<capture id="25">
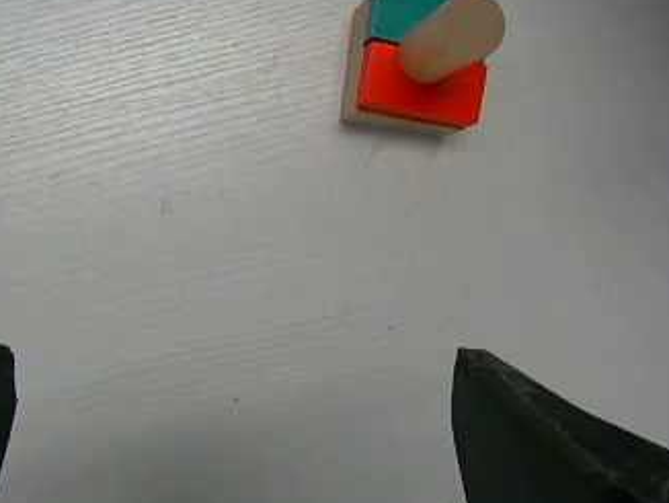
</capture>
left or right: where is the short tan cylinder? right
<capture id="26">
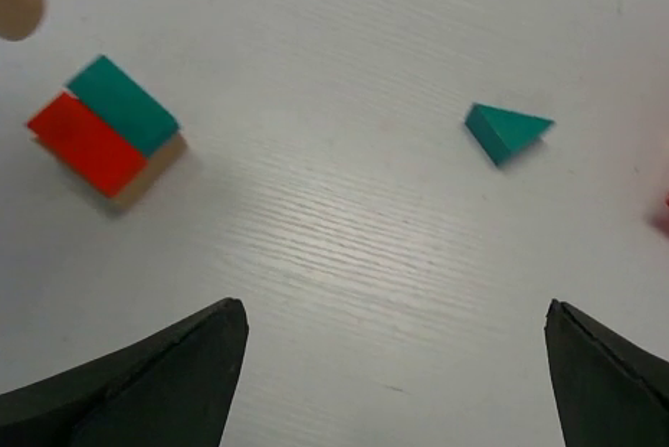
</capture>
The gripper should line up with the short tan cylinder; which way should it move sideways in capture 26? left
